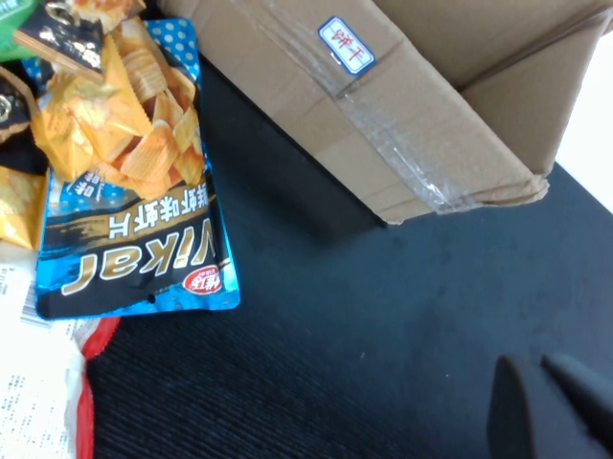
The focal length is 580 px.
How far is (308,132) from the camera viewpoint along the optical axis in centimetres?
49.9

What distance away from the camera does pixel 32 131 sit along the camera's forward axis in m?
0.423

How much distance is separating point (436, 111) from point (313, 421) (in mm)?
274

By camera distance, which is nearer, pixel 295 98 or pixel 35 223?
pixel 35 223

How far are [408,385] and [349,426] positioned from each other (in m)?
0.072

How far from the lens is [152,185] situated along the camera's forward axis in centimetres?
40.2

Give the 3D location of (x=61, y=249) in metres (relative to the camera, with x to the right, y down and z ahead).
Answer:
(-0.156, 0.004, 0.376)

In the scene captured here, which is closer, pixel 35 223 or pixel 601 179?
pixel 35 223

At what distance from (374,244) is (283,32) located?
8.79 inches

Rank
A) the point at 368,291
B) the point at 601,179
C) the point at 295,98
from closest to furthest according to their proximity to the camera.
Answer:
the point at 295,98, the point at 368,291, the point at 601,179

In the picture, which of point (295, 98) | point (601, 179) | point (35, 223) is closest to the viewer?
point (35, 223)

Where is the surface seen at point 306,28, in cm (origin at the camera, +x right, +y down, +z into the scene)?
(0.1, -14.0, 38.1)

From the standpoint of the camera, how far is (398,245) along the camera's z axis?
561 mm

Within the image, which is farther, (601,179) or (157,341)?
(601,179)

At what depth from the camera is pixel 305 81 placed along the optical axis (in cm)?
43.9

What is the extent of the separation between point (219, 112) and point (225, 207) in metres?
0.085

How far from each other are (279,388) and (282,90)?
245 mm

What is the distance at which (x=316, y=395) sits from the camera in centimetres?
49.7

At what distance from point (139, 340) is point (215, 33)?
246 mm

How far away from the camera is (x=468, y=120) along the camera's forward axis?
36.7 centimetres

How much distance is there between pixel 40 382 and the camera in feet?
1.175

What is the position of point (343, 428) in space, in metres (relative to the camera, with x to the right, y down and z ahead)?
(0.033, 0.161, 0.503)

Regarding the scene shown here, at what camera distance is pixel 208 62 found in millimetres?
505
